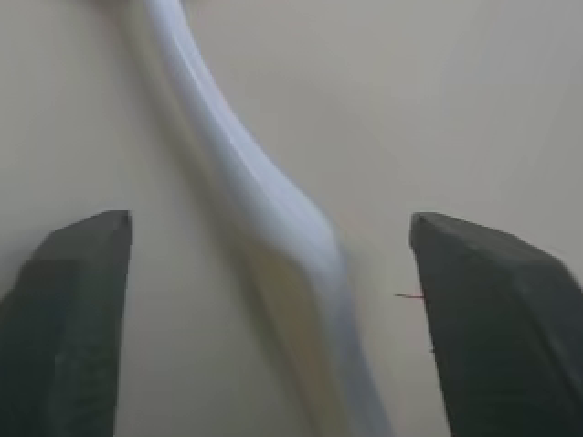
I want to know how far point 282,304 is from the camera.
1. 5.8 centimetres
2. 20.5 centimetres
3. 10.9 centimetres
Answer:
3
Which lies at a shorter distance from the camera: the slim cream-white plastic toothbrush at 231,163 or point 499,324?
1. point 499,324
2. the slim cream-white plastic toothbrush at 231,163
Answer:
1
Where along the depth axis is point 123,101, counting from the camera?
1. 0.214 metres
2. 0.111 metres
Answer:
2
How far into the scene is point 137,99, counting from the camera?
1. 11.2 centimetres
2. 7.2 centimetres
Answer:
1
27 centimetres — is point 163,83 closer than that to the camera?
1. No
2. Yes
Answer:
2
